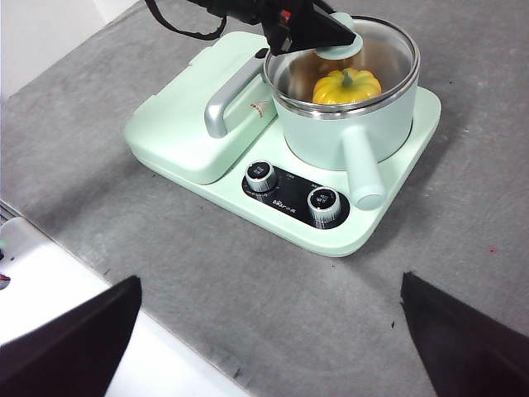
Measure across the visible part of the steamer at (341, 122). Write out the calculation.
True size ≈ 14.3 cm
Endpoints: (289, 145), (415, 92)
Size in pixels = sqrt((415 - 289)^2 + (145 - 92)^2) = 137 px
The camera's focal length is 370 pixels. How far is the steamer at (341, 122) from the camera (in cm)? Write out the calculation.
Depth = focal length * true size / size in pixels = 370 * 14.3 / 137 = 38.6 cm
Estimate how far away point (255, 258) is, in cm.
44.1
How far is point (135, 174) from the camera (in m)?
0.571
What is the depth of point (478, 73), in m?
0.541
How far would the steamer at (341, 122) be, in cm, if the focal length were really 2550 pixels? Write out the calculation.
Depth = focal length * true size / size in pixels = 2550 * 14.3 / 137 = 266.2 cm
